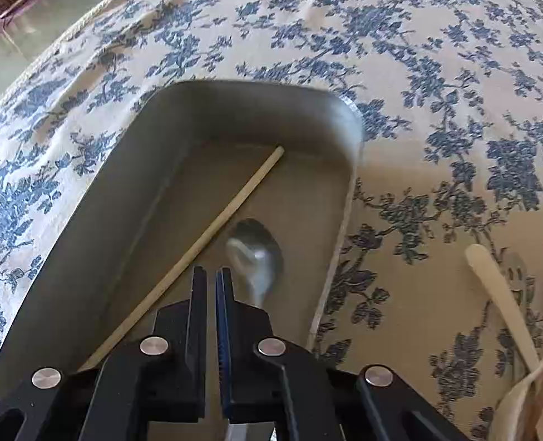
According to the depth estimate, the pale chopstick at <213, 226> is 19.6cm from the camera.
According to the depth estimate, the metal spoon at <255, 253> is 18.0cm from the camera.
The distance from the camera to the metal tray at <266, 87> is 18.1cm.
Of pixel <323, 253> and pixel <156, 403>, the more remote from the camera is pixel <323, 253>.
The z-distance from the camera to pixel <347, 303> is 16.8cm.
